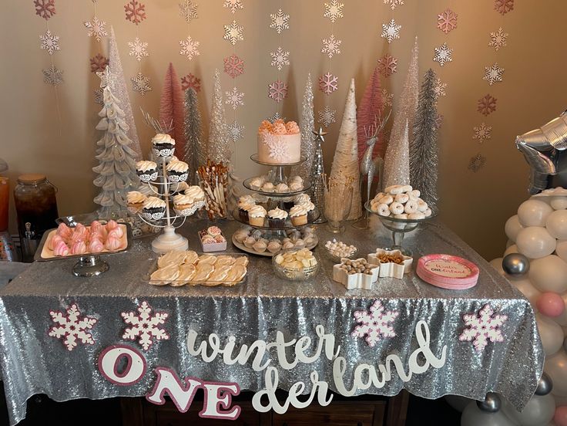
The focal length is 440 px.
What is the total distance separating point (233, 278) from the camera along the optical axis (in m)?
1.44

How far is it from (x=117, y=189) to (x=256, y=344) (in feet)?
2.99

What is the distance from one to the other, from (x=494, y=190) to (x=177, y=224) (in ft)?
4.91

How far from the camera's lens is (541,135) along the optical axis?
53.8 inches

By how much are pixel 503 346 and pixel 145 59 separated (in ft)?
5.95

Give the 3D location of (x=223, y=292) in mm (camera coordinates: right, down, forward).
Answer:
(-189, 249, 1402)

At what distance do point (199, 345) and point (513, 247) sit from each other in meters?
1.29

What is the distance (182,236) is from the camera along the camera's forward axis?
1.78 meters

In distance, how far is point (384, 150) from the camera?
2.10 meters

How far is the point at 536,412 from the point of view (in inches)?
65.2

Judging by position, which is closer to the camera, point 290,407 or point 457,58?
point 290,407

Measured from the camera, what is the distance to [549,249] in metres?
1.62

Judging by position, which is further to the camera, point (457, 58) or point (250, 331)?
point (457, 58)

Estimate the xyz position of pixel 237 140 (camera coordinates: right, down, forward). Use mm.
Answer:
(-217, -345, 2105)

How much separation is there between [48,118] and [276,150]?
3.83ft

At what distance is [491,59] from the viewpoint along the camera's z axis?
77.6 inches

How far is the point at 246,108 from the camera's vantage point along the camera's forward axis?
6.76ft

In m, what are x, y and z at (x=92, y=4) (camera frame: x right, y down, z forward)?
(-0.82, -0.90, 1.91)

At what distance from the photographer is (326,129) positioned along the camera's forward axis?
2094mm

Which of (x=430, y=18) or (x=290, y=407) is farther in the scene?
(x=430, y=18)

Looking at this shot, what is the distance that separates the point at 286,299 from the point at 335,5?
1302 millimetres
